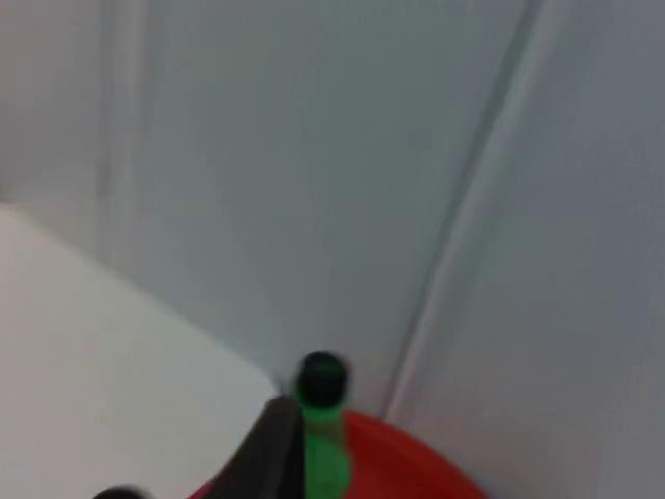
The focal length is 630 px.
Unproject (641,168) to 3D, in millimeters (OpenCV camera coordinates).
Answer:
(187, -60, 386)

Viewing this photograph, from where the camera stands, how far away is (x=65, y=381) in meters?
0.633

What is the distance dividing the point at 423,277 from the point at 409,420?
0.509ft

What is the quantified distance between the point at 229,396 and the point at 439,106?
36.4cm

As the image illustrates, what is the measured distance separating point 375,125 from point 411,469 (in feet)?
1.020

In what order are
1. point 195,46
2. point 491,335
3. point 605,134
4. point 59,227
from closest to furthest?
point 605,134, point 491,335, point 195,46, point 59,227

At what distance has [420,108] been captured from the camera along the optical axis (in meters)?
0.457

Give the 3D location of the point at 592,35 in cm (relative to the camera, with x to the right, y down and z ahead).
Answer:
(15.3, -13.5, 37.3)

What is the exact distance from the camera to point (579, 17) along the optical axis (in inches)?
14.72

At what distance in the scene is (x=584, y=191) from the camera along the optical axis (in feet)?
1.349

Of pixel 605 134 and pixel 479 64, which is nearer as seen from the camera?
pixel 605 134

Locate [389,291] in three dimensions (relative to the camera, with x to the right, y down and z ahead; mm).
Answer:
(50, 21, 542)

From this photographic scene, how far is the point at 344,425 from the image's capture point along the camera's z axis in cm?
61.3

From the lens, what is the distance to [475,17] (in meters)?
0.410

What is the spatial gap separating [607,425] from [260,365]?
1.161 ft

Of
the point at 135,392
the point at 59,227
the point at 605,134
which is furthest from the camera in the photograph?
the point at 59,227

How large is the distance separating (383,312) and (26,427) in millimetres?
341

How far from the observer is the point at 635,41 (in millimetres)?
361

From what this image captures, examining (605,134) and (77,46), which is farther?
(77,46)

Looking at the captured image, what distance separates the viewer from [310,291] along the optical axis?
0.597 meters

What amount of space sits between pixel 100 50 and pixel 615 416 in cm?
57.2

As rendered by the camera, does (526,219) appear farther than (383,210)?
No

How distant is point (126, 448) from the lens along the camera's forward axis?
0.578m
